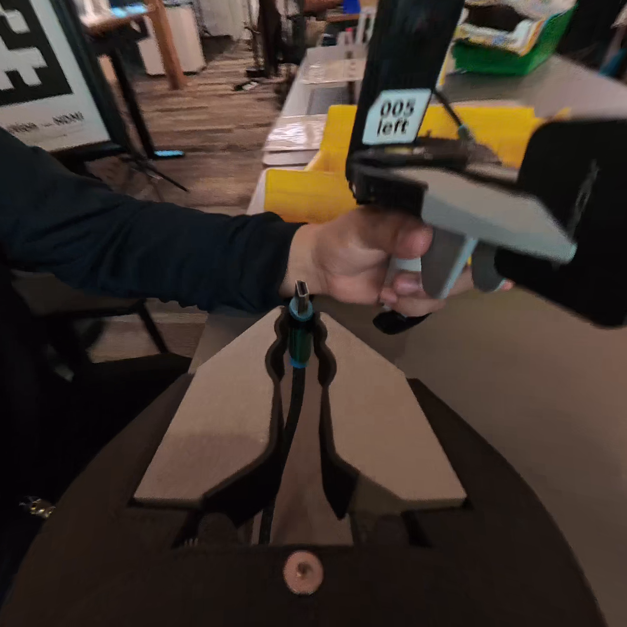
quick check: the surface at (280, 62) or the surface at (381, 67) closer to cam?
The surface at (381, 67).
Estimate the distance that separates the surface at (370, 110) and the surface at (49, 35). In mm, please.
About 560 mm.
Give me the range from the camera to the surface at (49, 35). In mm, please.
About 498 mm.
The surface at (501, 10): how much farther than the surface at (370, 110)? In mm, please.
About 594 mm.
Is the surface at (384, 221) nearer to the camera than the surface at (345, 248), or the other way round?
The surface at (384, 221).
